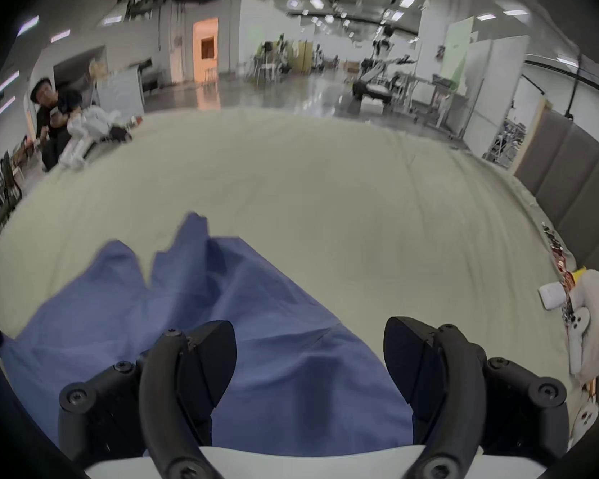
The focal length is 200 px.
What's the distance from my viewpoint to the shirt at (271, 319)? About 18.9 cm from the camera.
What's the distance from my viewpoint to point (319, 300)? About 19.0 cm from the camera.
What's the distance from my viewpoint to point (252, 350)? About 17.2 cm from the camera.
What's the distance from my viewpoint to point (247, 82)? About 411.0 cm from the camera.
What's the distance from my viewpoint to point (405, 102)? About 262.5 cm from the camera.
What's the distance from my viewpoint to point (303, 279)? About 20.5 cm from the camera.
